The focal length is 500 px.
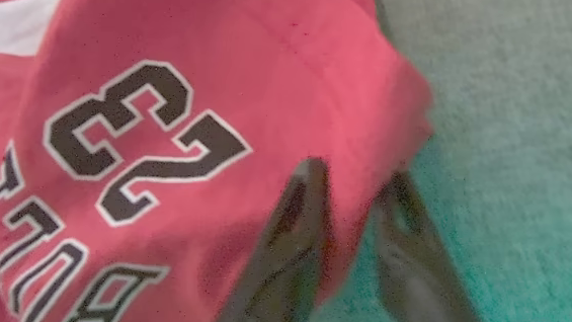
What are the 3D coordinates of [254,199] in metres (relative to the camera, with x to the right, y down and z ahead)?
(-0.006, 0.008, 0.106)

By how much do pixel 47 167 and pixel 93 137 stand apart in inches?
0.44

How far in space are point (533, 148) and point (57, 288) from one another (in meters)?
0.100

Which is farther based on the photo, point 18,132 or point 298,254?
point 18,132

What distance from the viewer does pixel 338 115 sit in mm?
107

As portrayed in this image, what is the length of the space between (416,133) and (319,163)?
0.020m

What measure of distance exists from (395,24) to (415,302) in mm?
81

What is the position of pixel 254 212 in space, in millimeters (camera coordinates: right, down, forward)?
(-6, 10, 104)

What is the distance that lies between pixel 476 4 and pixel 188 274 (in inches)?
3.60

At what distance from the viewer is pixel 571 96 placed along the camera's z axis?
10.0 cm

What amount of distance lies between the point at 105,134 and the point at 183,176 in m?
0.021

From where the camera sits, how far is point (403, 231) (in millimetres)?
80

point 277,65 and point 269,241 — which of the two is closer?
point 269,241

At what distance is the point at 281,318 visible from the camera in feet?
0.230

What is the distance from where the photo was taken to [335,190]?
98mm

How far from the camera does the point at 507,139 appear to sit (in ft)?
0.341

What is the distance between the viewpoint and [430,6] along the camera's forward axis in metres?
0.123

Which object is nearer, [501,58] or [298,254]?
[298,254]

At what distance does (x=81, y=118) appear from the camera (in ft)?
0.377

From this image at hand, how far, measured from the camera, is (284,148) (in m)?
0.112

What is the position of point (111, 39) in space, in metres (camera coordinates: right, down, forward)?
(-0.040, -0.028, 0.117)
